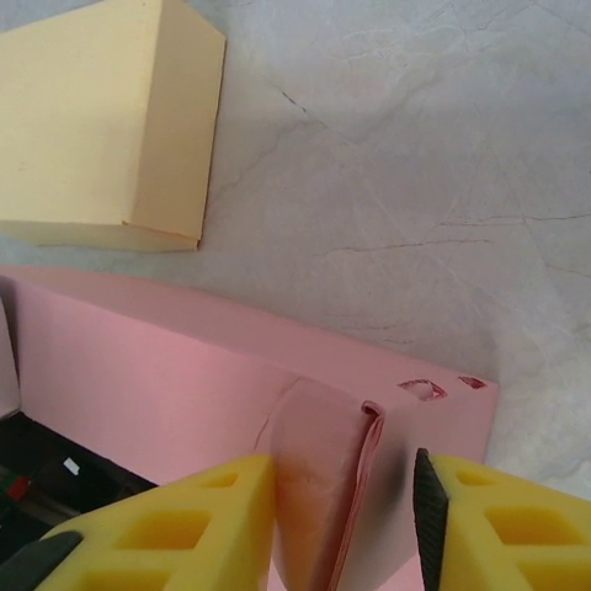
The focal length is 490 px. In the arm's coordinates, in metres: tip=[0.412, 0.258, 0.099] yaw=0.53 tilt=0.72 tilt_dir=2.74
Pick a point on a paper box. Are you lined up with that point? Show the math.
Paper box: at (163, 368)
Spot straight below the gripper: (348, 479)
Offset right in the picture ≈ -0.043 m
Offset up in the picture ≈ 0.021 m
Picture right, in the arm's axes = (cos(yaw), sin(yaw)) = (cos(0.53), sin(0.53)) = (0.863, 0.506)
Picture up, in the arm's axes = (-sin(yaw), cos(yaw)) = (-0.506, 0.863)
Move = offset right · picture right + offset up · picture up = -0.043 · (0.863, 0.506) + 0.021 · (-0.506, 0.863) = (-0.048, -0.004) m
Target = tip + move = (0.412, 0.258) + (-0.048, -0.004) = (0.364, 0.254) m
Distance to move = √((-0.048)² + (-0.004)²) = 0.048 m
Lined up (within 0.02 m)? 0.048 ≥ 0.02, so no
